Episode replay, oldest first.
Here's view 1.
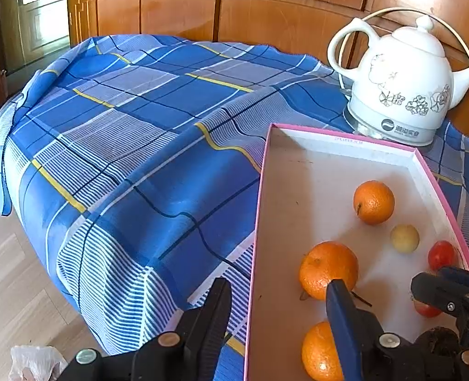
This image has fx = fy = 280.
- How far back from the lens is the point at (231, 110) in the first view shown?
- That's 14.0 inches.
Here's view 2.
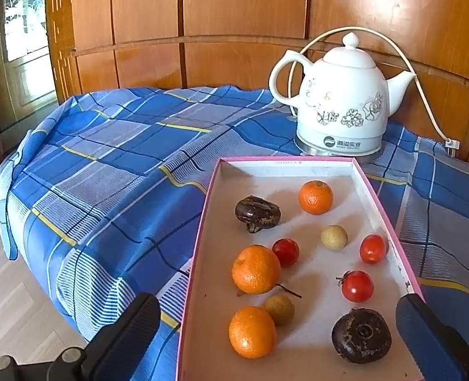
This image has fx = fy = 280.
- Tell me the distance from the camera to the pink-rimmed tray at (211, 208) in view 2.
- The depth is 12.5 inches.
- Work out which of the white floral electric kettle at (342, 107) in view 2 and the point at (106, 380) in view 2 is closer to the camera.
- The point at (106, 380) in view 2, I think.
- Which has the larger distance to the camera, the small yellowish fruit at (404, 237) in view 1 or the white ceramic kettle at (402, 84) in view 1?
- The white ceramic kettle.
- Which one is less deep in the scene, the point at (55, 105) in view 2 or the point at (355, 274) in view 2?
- It's the point at (355, 274) in view 2.
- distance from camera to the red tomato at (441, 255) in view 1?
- It's roughly 7.5 inches from the lens.
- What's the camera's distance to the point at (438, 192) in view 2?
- It's 13.2 inches away.
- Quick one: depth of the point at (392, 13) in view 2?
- Maybe 16.1 inches.
